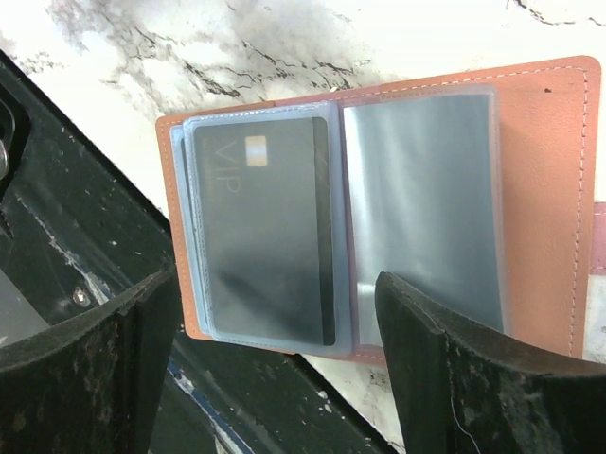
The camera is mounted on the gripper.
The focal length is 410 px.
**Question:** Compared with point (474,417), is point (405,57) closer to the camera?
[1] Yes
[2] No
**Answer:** 2

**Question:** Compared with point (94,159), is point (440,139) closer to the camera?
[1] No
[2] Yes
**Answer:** 2

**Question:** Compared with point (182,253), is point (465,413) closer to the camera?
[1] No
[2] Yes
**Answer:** 2

